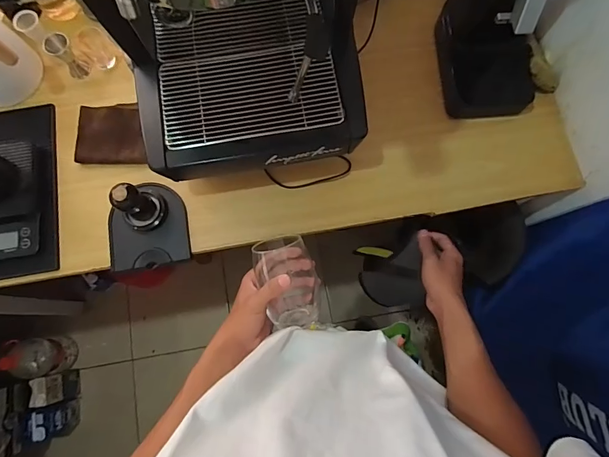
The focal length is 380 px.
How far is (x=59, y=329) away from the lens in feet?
4.875

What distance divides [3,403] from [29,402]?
80 millimetres

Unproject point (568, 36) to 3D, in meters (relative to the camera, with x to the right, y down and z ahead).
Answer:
(0.427, -0.310, 0.608)

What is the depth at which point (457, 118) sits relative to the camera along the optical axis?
64.9 cm

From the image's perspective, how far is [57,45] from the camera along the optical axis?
622mm

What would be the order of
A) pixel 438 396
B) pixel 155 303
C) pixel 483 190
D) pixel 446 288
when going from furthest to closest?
pixel 155 303, pixel 483 190, pixel 446 288, pixel 438 396

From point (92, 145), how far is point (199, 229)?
0.231 metres

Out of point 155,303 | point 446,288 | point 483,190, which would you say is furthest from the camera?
point 155,303

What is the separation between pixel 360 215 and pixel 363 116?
0.604 ft

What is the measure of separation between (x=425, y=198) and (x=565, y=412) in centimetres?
55.2

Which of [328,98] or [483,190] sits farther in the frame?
[483,190]

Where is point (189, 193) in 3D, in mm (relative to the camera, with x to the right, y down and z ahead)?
(-193, -59, 631)

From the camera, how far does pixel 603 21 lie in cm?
54.3

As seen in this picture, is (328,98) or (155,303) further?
(155,303)

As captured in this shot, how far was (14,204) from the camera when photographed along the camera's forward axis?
0.607 meters

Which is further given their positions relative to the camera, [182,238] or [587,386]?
[587,386]

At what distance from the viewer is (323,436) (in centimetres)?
31.1

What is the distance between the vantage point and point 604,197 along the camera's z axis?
0.585m

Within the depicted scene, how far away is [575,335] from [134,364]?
4.717 feet

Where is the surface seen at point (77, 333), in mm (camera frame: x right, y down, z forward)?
(-889, 411, 1475)

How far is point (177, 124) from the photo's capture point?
522 millimetres

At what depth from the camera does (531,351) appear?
0.816 meters

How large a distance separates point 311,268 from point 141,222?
290mm
